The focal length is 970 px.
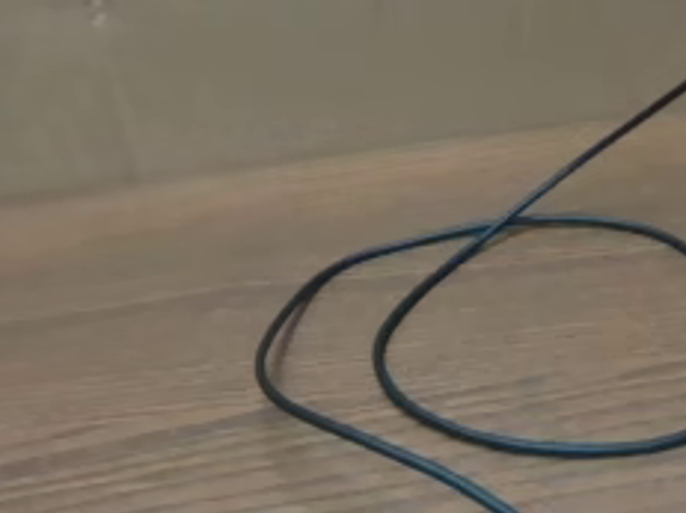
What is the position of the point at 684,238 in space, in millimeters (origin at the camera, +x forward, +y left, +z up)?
(481, -171, 9)

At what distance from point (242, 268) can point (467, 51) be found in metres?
0.209

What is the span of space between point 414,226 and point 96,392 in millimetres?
192

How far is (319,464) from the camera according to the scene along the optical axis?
0.382m

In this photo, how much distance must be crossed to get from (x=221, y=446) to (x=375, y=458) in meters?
0.065

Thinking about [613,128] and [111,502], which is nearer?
[111,502]

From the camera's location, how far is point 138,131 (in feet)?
2.098

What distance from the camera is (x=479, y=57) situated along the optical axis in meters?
0.611

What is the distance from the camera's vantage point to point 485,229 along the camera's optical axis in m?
0.511

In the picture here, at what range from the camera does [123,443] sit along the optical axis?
0.414 meters

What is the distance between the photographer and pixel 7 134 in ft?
2.105

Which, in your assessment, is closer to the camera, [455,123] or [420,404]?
[420,404]

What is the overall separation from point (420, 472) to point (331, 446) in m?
0.040

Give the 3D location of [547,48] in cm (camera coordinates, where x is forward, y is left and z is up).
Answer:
(60.7, -13.1, 13.3)

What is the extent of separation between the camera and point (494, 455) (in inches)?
14.62

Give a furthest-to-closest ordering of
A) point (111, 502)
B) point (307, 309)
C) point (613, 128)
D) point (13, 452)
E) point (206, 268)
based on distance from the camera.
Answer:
point (613, 128), point (206, 268), point (307, 309), point (13, 452), point (111, 502)

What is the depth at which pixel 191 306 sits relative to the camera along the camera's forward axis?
501mm

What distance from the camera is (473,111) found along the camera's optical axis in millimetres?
629

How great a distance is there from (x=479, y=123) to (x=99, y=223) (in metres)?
0.253

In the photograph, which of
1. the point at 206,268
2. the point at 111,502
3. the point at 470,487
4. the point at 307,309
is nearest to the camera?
the point at 470,487

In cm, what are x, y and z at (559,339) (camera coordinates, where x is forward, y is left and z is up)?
(42.5, -9.5, -3.6)

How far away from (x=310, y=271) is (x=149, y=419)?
0.412 ft

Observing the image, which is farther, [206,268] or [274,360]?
[206,268]
